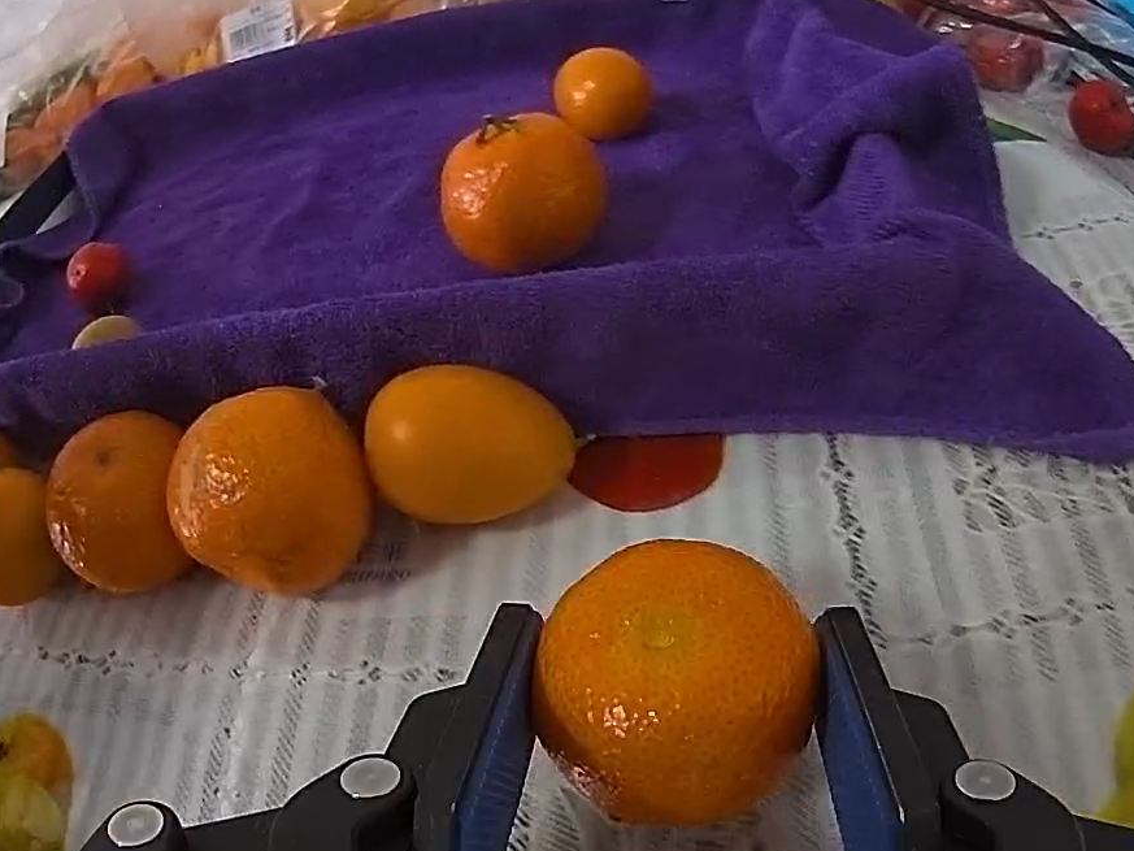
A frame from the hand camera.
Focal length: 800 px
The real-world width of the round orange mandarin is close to 38mm.
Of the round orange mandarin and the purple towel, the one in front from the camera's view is the round orange mandarin.
